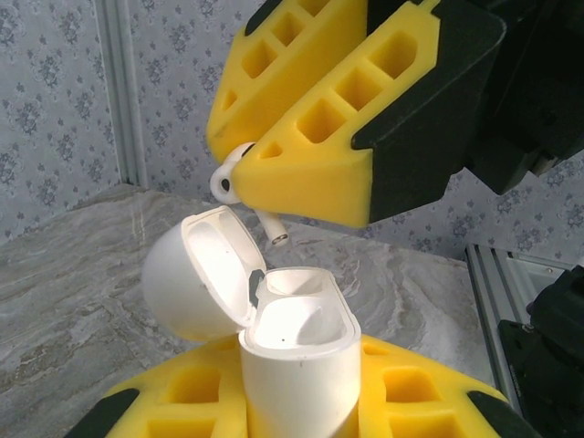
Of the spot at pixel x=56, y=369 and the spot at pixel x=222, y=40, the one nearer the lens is the spot at pixel x=56, y=369.
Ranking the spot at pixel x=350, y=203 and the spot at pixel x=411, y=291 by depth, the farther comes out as the spot at pixel x=411, y=291.
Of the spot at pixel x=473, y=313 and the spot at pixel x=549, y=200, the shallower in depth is the spot at pixel x=473, y=313.
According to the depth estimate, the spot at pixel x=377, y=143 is 8 cm from the camera.
